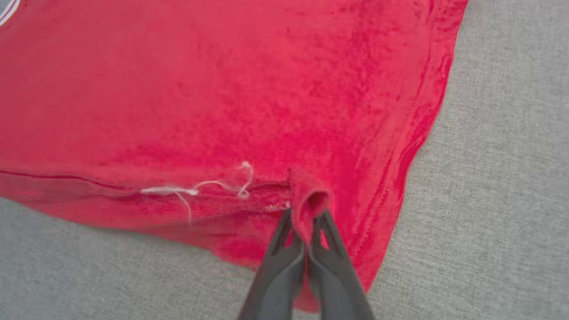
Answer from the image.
(1) Which is nearer in depth, the point at (103, 156) or the point at (133, 245)?
A. the point at (103, 156)
B. the point at (133, 245)
Solution: B
(2) What's the straight distance from the point at (61, 239) over to the point at (228, 244)?
A. 11.5 centimeters
B. 6.3 centimeters
Solution: A
(3) Where along the depth axis is the point at (27, 77), counting from the camera?
A. 25.7 centimeters
B. 66.6 centimeters
C. 41.4 centimeters
Solution: A
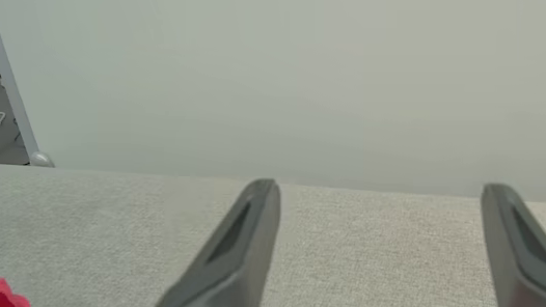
(4) Which is nearer in depth, the point at (82, 280) or the point at (91, 174)?
A. the point at (91, 174)
B. the point at (82, 280)
Solution: B
(5) What's the straight distance from the point at (405, 290) over to the point at (91, 174)?
A. 37.1 centimeters
B. 71.2 centimeters
Solution: A
(6) Where along the depth axis is the point at (405, 290), counting from the camera?
A. 74.3 centimeters
B. 49.2 centimeters
C. 32.6 centimeters
Solution: C
